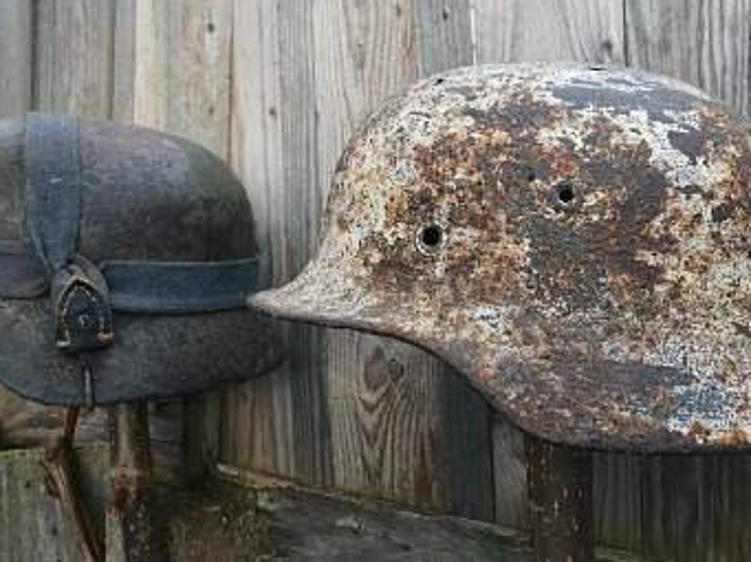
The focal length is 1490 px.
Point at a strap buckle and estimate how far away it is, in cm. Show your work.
Location: (82, 307)
Endpoints: (75, 256), (86, 349)
Span in the image = sqrt((86 - 75)**2 + (349 - 256)**2) = 94 px
Actual span ~ 5.6 cm
Depth = focal length * actual span / span in the image = 1490 * 5.6 / 94 = 88.8 cm
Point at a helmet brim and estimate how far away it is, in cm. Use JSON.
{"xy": [593, 380], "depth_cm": 72.8}
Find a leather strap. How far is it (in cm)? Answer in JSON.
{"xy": [34, 281], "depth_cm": 91.0}
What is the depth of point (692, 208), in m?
0.740
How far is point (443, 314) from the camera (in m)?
0.760
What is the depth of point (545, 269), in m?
0.744
